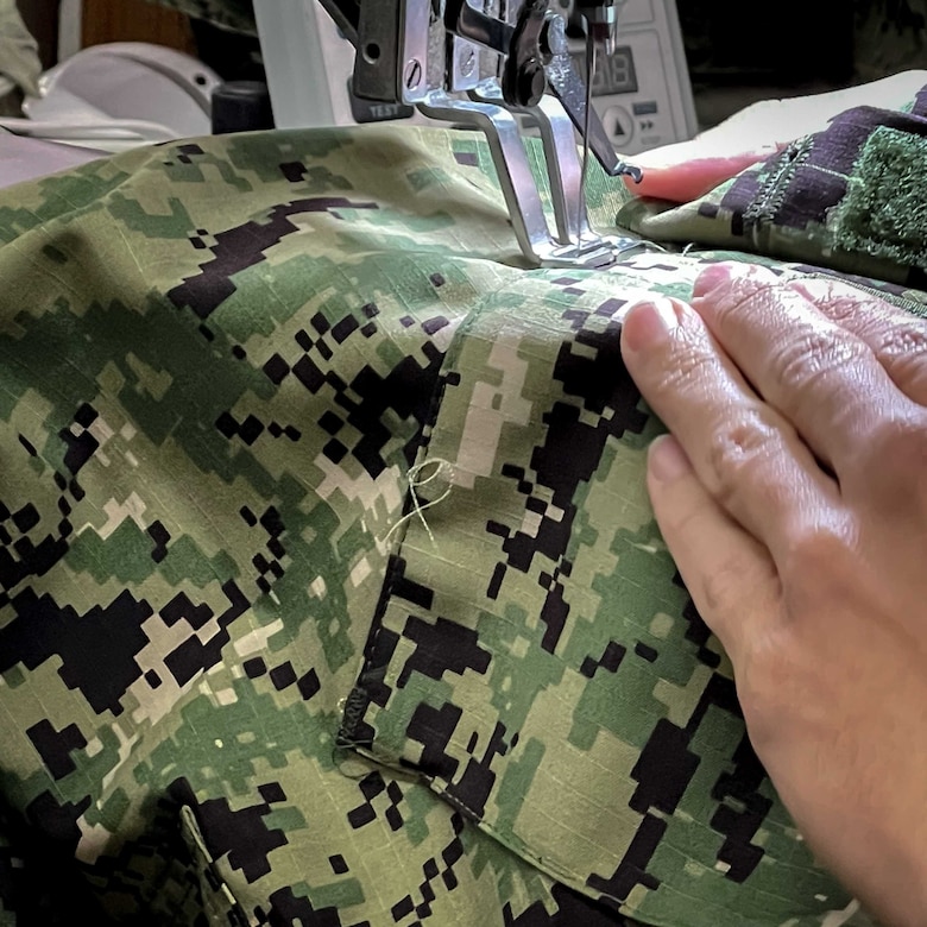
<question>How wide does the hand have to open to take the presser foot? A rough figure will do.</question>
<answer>15 mm</answer>
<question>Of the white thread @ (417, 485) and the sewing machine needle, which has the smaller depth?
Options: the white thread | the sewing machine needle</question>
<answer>the white thread</answer>
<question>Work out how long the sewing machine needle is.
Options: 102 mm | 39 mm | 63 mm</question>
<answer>39 mm</answer>
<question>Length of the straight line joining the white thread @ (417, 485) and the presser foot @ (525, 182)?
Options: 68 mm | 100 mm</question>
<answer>68 mm</answer>
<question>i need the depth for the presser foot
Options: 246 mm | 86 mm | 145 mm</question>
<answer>246 mm</answer>
